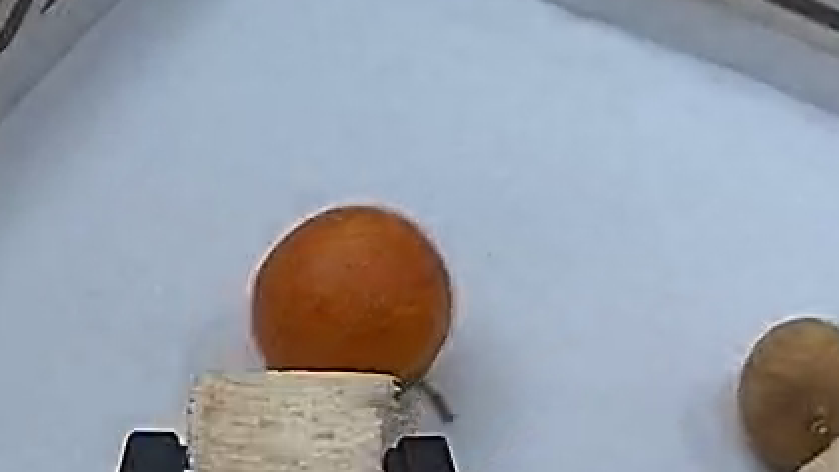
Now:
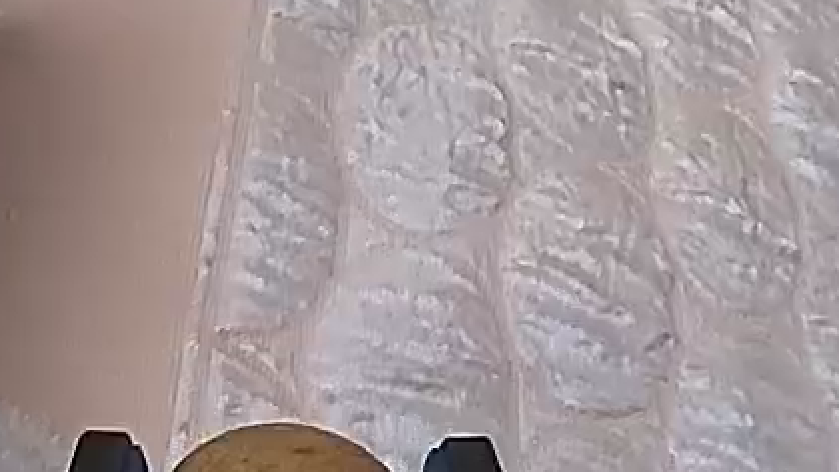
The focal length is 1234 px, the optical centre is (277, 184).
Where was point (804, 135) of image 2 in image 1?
out of view
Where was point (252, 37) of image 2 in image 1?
out of view
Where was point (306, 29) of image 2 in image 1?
out of view
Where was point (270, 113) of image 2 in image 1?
out of view
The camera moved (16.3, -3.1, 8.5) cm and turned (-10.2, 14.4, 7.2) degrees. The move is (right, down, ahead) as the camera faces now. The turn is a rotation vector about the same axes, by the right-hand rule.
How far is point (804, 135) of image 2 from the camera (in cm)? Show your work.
In image 1: out of view, so can't triangulate
Estimated depth: about 21.8 cm
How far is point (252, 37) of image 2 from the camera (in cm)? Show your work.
In image 1: out of view, so can't triangulate
Estimated depth: about 20.2 cm
